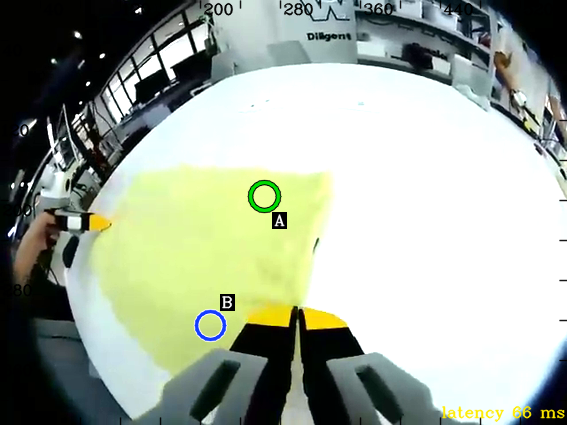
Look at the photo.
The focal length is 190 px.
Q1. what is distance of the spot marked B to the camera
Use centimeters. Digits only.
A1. 11.4

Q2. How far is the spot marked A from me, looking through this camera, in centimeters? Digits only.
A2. 17.6

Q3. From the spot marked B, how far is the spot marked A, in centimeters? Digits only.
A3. 12.4

